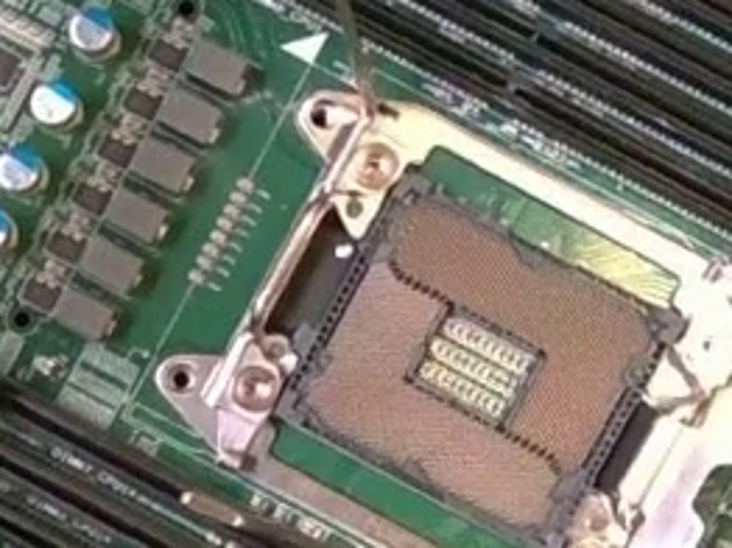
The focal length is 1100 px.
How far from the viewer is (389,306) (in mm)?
212

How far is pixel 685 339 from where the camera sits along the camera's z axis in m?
0.221

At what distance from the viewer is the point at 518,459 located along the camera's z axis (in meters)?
0.214

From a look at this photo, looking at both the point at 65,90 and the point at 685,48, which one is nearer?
the point at 65,90

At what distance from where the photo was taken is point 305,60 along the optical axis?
0.709ft

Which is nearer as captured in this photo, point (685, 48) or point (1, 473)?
point (1, 473)

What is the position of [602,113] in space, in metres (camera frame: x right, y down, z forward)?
(0.043, -0.030, 0.223)

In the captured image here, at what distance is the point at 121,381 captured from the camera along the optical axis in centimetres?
20.6

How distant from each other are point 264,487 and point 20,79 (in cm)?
9.1

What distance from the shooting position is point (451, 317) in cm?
21.6

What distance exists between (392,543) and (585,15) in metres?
0.104

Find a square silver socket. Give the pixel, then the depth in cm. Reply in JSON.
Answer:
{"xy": [470, 356], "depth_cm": 21.5}

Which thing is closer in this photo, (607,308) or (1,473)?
(1,473)

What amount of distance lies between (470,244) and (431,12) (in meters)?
0.044

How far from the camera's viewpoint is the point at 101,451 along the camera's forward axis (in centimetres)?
20.0

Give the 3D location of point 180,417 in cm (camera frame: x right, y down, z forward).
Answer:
(-3.5, 2.7, 20.8)

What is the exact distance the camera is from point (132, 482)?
0.657ft

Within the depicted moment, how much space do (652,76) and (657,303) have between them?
0.140 ft
